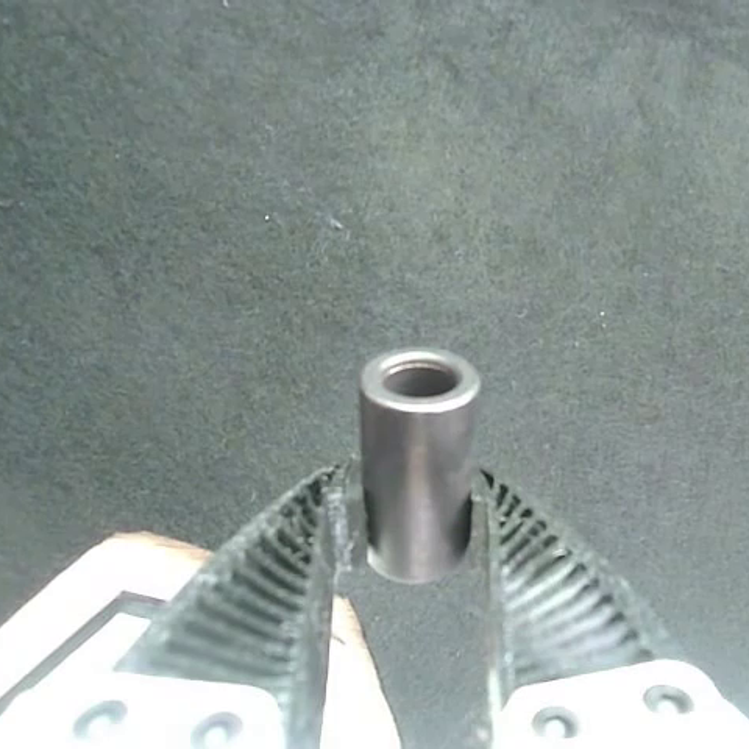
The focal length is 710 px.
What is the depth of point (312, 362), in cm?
21.7
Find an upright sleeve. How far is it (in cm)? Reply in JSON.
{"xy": [420, 453], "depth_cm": 11.3}
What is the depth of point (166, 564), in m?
0.204
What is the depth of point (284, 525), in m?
0.109
